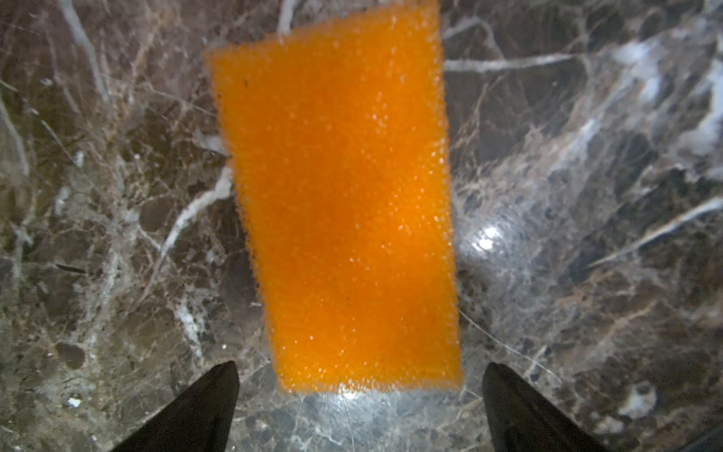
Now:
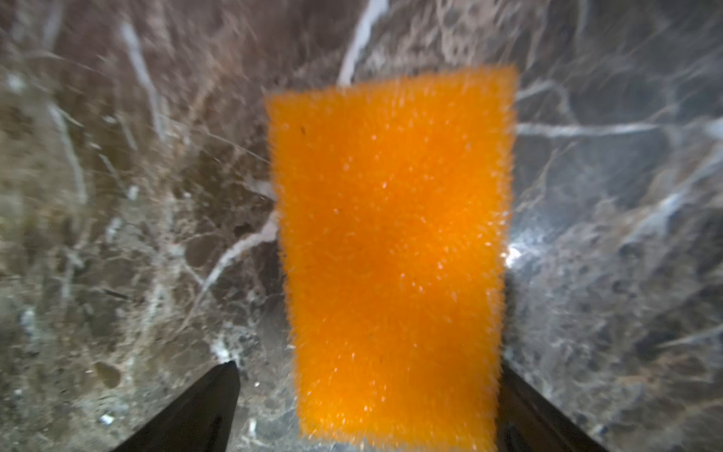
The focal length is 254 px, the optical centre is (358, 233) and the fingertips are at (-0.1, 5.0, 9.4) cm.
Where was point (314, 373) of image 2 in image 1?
[286, 327]
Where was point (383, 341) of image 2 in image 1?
[347, 284]
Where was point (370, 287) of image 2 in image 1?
[329, 233]
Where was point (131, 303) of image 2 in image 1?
[88, 277]
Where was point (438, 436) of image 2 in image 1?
[409, 370]
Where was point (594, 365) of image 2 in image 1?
[535, 290]
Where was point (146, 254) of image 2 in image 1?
[99, 223]
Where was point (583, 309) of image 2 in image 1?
[521, 237]
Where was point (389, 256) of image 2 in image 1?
[343, 199]
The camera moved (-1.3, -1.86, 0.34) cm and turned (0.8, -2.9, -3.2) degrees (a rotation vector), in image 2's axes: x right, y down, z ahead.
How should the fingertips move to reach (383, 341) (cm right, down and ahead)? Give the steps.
Match in image 1: (347, 284)
Lens distortion: small
Corrected for the turn = (347, 284) rotated by (-0.8, 2.9, 3.2) degrees = (357, 287)
Disparity in y = 287 − 341 = -54 px
Pixels from centre = 287 − 233 = 54 px
Depth = (focal length × move down − pixels from centre × move ahead) ÷ disparity = (254 × (-1.86) − 54 × 0.34) ÷ (-54) = (-472.44 − 18.36) ÷ (-54) = -490.8 ÷ (-54) = 9.1 cm
Right of the camera ≈ 0.9 cm
Down from the camera ≈ 3.6 cm
From the fingertips = (right, down, depth) − fingertips = (0.9, 3.6, 9.1) − (-0.1, 5.0, 9.4) = (1.0, -1.4, -0.3) cm
Would the fingertips close on that exact spot? maybe
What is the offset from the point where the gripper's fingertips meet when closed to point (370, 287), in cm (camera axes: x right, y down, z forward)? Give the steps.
Match in image 1: (329, 233)
Lens distortion: small
Corrected for the turn = (329, 233) rotated by (-0.8, 2.9, 3.2) degrees = (342, 235)
Disparity in y = 235 − 287 = -52 px
Pixels from centre = 235 − 233 = 2 px
Depth = (focal length × move down − pixels from centre × move ahead) ÷ disparity = (254 × (-1.86) − 2 × 0.34) ÷ (-52) = (-472.44 − 0.68) ÷ (-52) = -473.12 ÷ (-52) = 9.1 cm
Right of the camera = (x − centre x) × depth ÷ focal length = (370 − 358) × 9.1 ÷ 254 = 0.4 cm
Down from the camera = (y − centre y) × depth ÷ focal length = (287 − 233) × 9.1 ÷ 254 = 1.9 cm
From the fingertips = (right, down, depth) − fingertips = (0.4, 1.9, 9.1) − (-0.1, 5.0, 9.4) = (0.5, -3.1, -0.3) cm
Would the fingertips close on that exact spot? no
